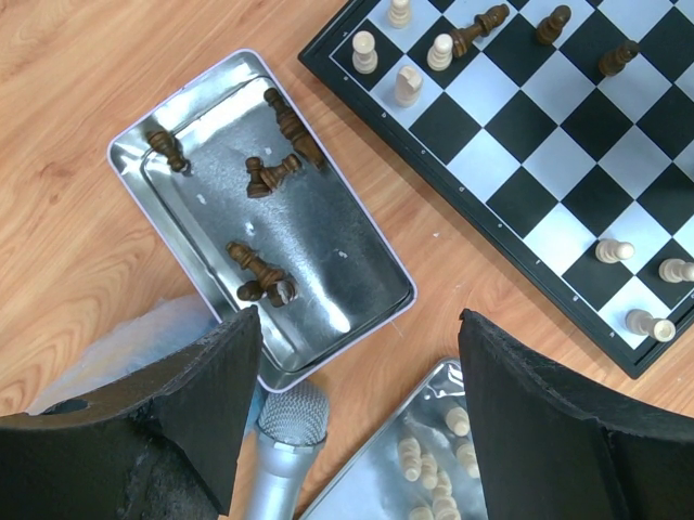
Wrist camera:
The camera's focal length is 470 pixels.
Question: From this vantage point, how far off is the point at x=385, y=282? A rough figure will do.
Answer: 333 millimeters

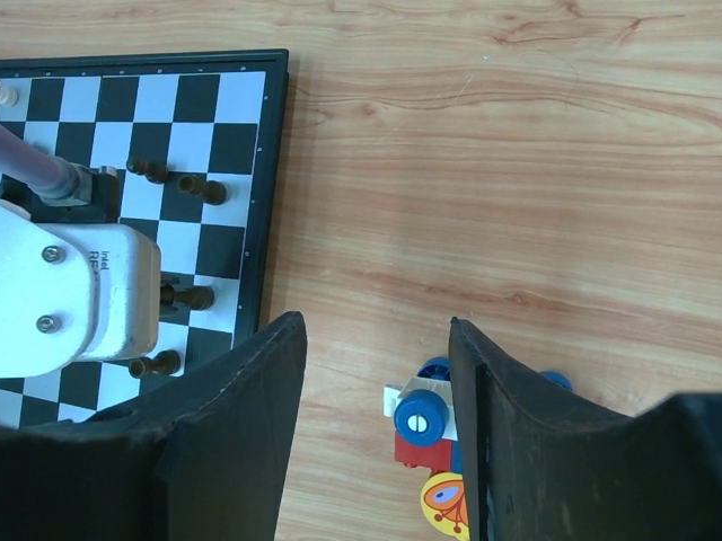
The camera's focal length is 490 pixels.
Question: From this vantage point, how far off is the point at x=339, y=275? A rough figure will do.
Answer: 328 millimeters

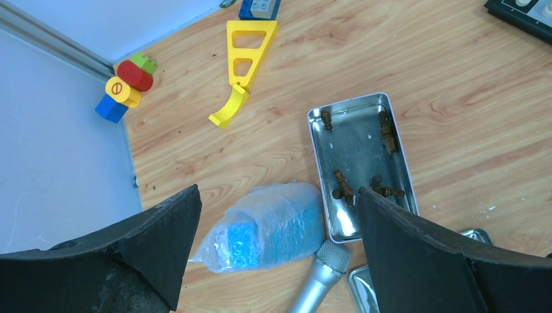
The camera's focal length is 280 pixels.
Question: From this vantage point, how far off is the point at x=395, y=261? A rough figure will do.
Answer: 100 millimeters

